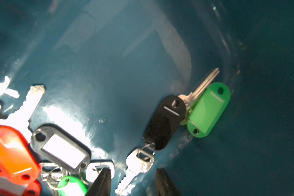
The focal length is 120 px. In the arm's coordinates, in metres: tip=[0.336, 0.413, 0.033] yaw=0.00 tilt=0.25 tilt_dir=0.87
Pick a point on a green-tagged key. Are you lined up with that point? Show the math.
Green-tagged key: pixel (208, 109)
Going straight down, the gripper lands at: (130, 157)
Offset right in the image ≈ 0.066 m
Offset up in the image ≈ 0.042 m
Image right, in the arm's axes = (cos(yaw), sin(yaw)) = (cos(0.00), sin(0.00)) = (1.000, 0.000)
Image up, in the arm's axes = (-sin(yaw), cos(yaw)) = (0.000, 1.000)
Move = offset right * image right + offset up * image up = 0.066 * (1.000, 0.000) + 0.042 * (0.000, 1.000) = (0.066, 0.042) m
Goal = tip + move = (0.336, 0.413) + (0.066, 0.042) = (0.402, 0.455) m
Length of the move = sqrt(0.066^2 + 0.042^2) = 0.078 m
Lined up (within 0.02 m)? 0.078 >= 0.02, so no
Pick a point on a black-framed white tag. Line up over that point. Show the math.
Black-framed white tag: pixel (62, 150)
Going straight down, the gripper lands at: (130, 157)
Offset right in the image ≈ -0.054 m
Offset up in the image ≈ 0.015 m
Image right, in the arm's axes = (cos(yaw), sin(yaw)) = (cos(0.00), sin(0.00)) = (1.000, 0.000)
Image up, in the arm's axes = (-sin(yaw), cos(yaw)) = (0.000, 1.000)
Move = offset right * image right + offset up * image up = -0.054 * (1.000, 0.000) + 0.015 * (0.000, 1.000) = (-0.054, 0.015) m
Goal = tip + move = (0.336, 0.413) + (-0.054, 0.015) = (0.282, 0.428) m
Length of the move = sqrt((-0.054)^2 + 0.015^2) = 0.056 m
Lined up before the move (within 0.02 m)? 0.056 >= 0.02, so no
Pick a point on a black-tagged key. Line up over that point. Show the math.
Black-tagged key: pixel (164, 122)
Going straight down, the gripper lands at: (130, 157)
Offset right in the image ≈ 0.028 m
Offset up in the image ≈ 0.032 m
Image right, in the arm's axes = (cos(yaw), sin(yaw)) = (cos(0.00), sin(0.00)) = (1.000, 0.000)
Image up, in the arm's axes = (-sin(yaw), cos(yaw)) = (0.000, 1.000)
Move = offset right * image right + offset up * image up = 0.028 * (1.000, 0.000) + 0.032 * (0.000, 1.000) = (0.028, 0.032) m
Goal = tip + move = (0.336, 0.413) + (0.028, 0.032) = (0.364, 0.445) m
Length of the move = sqrt(0.028^2 + 0.032^2) = 0.043 m
Lined up before the move (within 0.02 m)? 0.043 >= 0.02, so no
